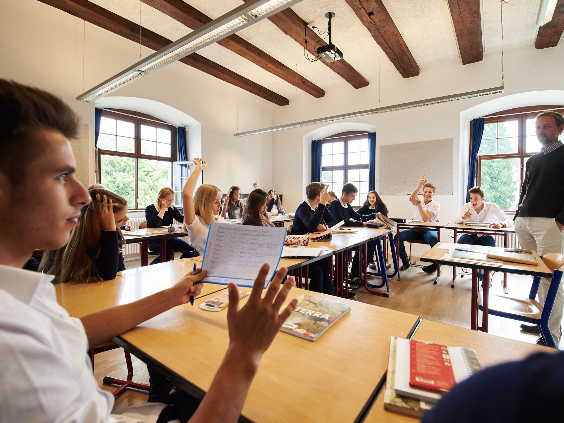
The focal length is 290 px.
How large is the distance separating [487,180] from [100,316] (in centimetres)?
697

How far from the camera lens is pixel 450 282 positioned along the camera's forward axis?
4.05 meters

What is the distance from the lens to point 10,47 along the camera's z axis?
13.6ft

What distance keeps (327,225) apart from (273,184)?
434 cm

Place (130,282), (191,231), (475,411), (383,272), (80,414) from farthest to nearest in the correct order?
(383,272)
(191,231)
(130,282)
(80,414)
(475,411)

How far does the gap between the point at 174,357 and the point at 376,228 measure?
11.9 ft

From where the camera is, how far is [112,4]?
13.9ft

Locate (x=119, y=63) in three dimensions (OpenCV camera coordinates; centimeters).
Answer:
(-287, -264, 522)

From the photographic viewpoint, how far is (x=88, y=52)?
4866 mm

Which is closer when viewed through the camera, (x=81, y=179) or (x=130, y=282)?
(x=130, y=282)

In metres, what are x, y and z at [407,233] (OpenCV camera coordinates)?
(2.21, 0.39, 4.90)

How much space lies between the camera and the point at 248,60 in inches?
225

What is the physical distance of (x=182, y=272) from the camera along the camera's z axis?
5.87 ft

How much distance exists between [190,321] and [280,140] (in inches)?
299

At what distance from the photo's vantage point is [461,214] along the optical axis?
4584 mm

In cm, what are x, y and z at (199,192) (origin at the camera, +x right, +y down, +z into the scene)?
(-80, -18, 285)

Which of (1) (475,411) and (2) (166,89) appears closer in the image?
(1) (475,411)

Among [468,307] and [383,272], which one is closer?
[468,307]

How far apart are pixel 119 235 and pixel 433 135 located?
237 inches

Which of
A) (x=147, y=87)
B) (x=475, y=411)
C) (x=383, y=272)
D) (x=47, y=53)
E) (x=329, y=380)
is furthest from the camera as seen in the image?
(x=147, y=87)

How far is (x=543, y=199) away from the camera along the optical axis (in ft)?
7.71

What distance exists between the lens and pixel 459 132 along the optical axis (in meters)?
5.52

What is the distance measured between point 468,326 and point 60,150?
3294 millimetres
